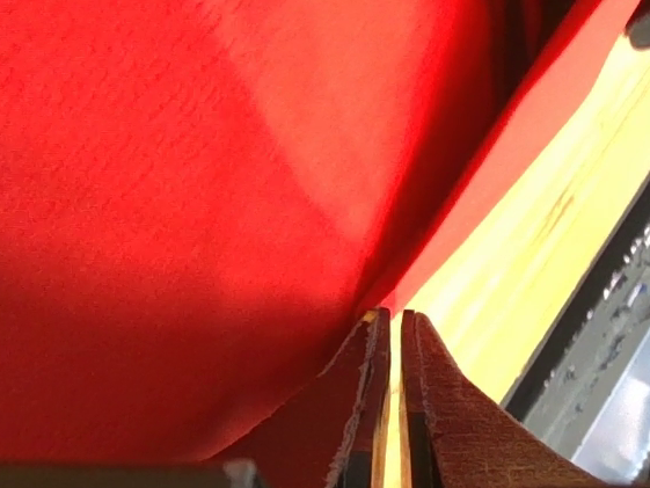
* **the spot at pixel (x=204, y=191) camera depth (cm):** 9.9
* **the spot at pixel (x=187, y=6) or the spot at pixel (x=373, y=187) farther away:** spot at pixel (x=373, y=187)
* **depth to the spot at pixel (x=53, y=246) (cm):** 8.5
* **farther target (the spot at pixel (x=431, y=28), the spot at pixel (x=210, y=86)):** spot at pixel (x=431, y=28)
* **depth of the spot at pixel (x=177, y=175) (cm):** 9.4
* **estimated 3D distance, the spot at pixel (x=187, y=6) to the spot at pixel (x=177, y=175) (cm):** 2.1
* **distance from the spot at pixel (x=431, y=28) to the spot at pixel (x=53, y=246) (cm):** 6.9
